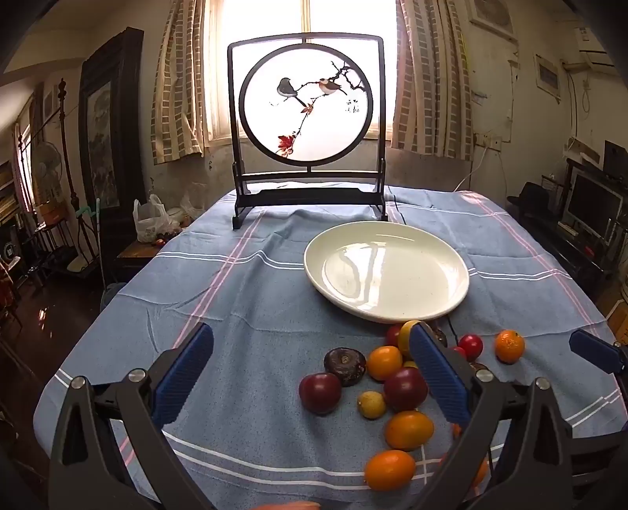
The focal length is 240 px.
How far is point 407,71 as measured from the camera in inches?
30.68

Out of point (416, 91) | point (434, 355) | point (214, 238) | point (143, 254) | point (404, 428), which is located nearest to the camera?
point (434, 355)

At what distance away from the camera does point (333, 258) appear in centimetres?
39.6

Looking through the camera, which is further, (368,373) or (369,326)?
(369,326)

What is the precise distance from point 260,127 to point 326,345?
465 millimetres

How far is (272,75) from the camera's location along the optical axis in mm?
412

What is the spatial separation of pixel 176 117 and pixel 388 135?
42.41 inches

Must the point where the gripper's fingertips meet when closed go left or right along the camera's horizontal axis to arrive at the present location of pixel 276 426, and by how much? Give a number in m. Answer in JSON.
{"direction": "left", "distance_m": 0.030}

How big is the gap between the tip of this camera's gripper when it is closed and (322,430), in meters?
0.126

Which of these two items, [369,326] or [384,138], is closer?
[369,326]

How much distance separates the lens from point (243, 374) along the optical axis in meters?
0.222

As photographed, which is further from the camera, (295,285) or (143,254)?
(143,254)

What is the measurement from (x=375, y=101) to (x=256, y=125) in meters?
0.280

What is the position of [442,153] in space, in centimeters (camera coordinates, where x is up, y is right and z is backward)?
(48.8, 61.4, -93.0)

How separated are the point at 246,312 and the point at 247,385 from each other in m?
0.102

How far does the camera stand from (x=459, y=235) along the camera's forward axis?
1.568 feet

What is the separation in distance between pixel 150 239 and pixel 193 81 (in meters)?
0.865

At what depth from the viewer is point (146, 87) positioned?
97.7 cm

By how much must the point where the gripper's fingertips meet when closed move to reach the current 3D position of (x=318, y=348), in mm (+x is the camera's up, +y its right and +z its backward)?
(-66, 9, -125)

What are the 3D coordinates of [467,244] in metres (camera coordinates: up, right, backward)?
(0.028, 0.339, -0.444)

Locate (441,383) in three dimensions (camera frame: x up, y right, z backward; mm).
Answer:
(-48, 50, -73)

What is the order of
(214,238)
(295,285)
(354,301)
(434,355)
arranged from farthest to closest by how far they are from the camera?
(214,238) > (295,285) > (354,301) > (434,355)

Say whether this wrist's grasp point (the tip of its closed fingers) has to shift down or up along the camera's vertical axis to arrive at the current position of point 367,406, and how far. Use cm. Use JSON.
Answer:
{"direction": "down", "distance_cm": 9.3}

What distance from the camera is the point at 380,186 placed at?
524mm

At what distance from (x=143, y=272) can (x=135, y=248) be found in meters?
0.956

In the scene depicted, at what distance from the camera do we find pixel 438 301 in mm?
299

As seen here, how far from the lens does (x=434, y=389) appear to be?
0.253 feet
